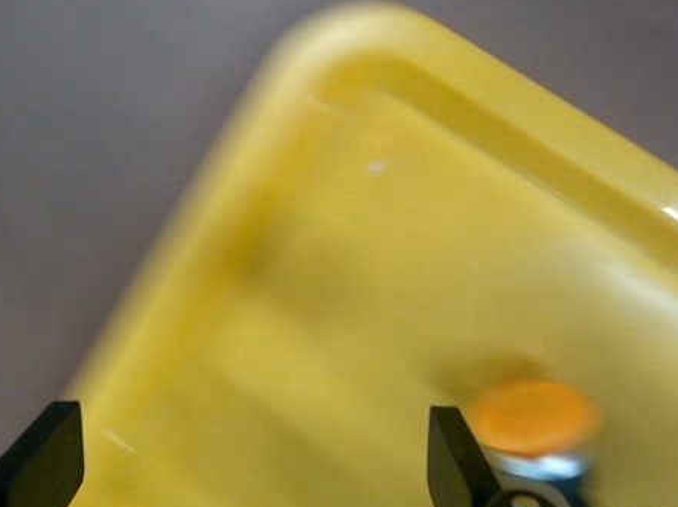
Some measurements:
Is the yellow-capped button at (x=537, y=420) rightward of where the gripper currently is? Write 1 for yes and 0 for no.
1

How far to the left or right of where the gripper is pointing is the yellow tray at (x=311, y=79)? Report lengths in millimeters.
15 mm right to line up with the yellow tray at (x=311, y=79).

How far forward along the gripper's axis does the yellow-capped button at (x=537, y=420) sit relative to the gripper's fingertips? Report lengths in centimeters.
2.2 cm.

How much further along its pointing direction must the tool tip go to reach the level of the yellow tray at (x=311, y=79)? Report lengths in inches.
About 1.4 in along the axis.

